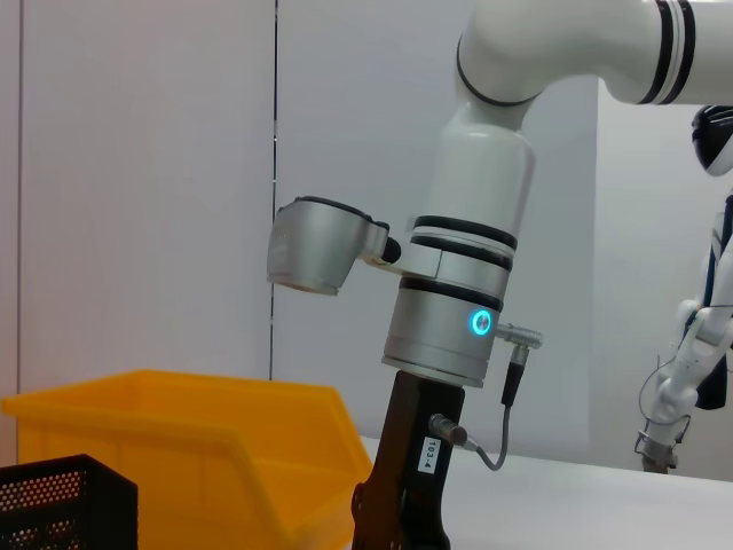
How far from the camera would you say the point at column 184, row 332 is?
Around 29.5 inches.

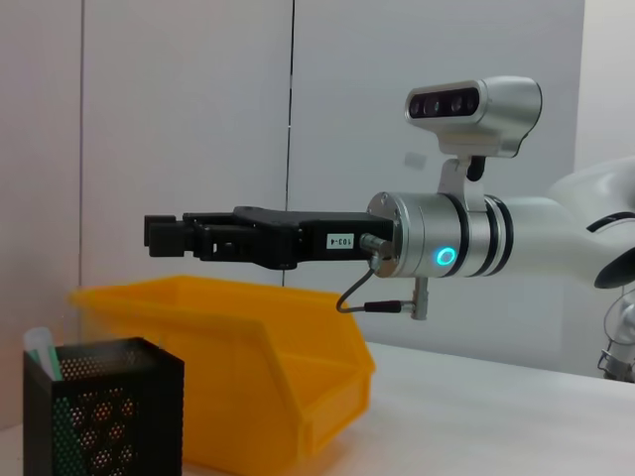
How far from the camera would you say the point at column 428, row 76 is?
Around 32.6 inches.

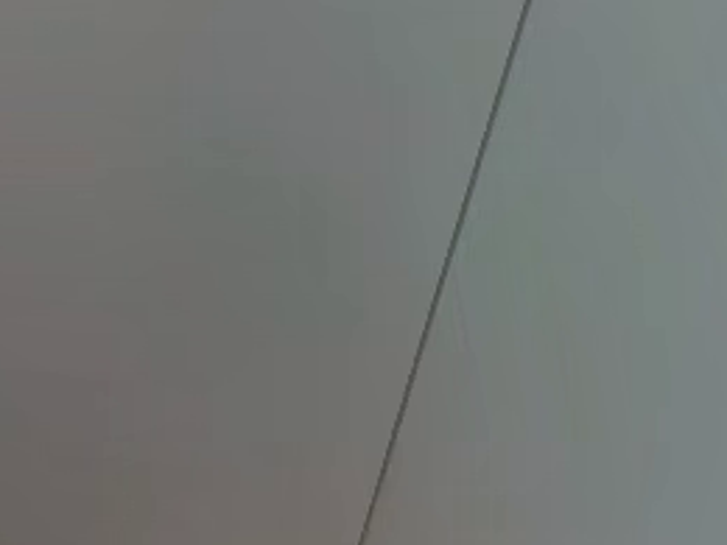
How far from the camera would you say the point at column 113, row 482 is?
Around 21.8 inches.

